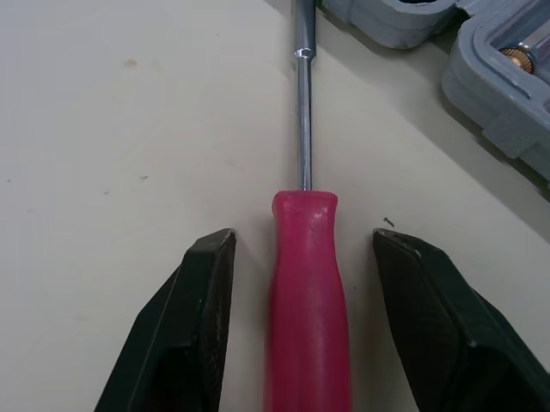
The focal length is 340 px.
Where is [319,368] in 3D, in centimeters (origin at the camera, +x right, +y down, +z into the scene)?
(1.0, 3.8, 7.9)

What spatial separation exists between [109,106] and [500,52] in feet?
0.412

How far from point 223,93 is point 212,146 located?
0.067 feet

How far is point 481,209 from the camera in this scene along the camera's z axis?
10.2cm

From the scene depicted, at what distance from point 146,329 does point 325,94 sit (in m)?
0.090

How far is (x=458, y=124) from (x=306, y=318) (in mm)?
83

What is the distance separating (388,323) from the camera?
0.303 feet

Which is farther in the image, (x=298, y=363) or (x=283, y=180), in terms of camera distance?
(x=283, y=180)

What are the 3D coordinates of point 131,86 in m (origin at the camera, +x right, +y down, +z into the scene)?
(-0.050, -0.042, 0.118)

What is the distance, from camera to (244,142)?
0.360 ft

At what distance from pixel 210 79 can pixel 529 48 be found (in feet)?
0.340

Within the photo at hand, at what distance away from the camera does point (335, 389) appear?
0.255 feet

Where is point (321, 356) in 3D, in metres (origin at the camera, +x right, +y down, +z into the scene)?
(0.011, 0.036, 0.080)

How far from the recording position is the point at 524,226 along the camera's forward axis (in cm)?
10.1

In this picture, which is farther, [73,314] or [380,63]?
[380,63]

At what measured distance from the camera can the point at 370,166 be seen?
107mm

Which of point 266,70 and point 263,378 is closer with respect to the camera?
point 263,378

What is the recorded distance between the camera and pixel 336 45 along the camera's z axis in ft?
0.400

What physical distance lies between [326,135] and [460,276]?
60 millimetres

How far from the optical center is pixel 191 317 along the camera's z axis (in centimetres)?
6.3

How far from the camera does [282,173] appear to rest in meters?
0.106
